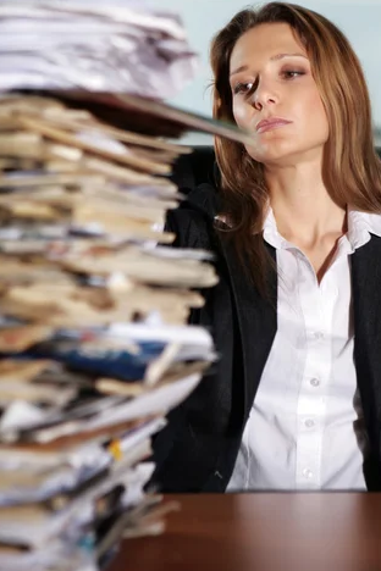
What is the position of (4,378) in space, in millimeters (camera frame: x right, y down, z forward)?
(-112, 56, 570)

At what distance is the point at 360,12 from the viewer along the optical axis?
2.26 m

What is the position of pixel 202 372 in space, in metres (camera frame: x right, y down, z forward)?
(0.01, 0.07, 0.72)

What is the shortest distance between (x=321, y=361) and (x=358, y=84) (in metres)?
0.59

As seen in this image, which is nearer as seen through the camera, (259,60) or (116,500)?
(116,500)

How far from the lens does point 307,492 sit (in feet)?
3.13

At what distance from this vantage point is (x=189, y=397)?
1.64 meters

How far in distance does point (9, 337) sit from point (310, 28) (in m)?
1.38

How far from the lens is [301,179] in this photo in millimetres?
1905

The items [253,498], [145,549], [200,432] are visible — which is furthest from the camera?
[200,432]

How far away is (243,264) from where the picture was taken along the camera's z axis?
167cm

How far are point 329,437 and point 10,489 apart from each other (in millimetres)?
1139

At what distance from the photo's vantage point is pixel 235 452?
158 cm

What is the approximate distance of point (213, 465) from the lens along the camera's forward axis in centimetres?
160

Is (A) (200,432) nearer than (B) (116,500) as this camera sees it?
No

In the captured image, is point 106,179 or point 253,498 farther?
point 253,498

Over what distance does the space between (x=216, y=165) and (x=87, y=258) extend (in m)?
1.29

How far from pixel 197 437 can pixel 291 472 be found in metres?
0.17

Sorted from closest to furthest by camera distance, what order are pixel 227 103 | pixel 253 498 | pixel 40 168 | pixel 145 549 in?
pixel 40 168 → pixel 145 549 → pixel 253 498 → pixel 227 103

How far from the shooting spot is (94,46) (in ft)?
2.08

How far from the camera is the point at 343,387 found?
5.42 ft

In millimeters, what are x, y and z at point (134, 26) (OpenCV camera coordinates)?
(-39, -182, 656)

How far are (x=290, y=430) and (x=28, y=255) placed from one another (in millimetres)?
1106
